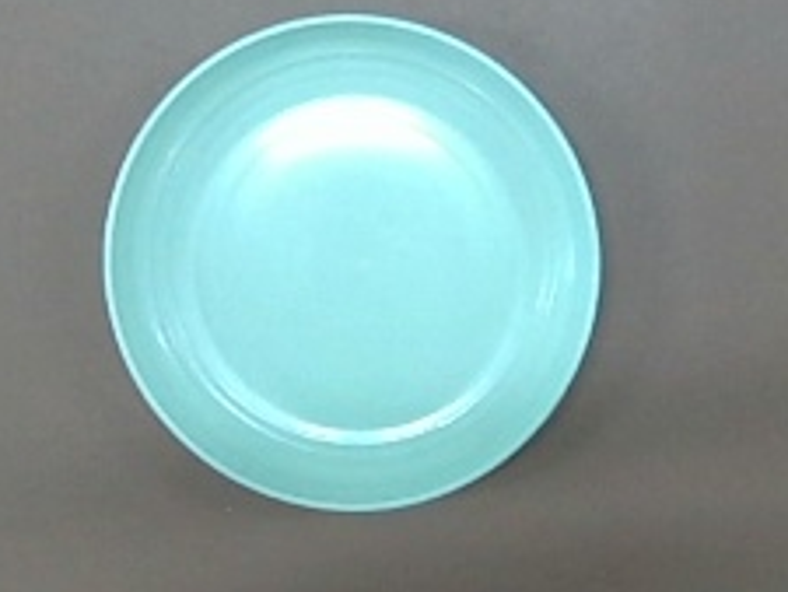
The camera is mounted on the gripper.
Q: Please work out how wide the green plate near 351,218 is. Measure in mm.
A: Best guess: 195mm.
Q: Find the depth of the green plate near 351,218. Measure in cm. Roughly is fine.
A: Looks like 55cm.
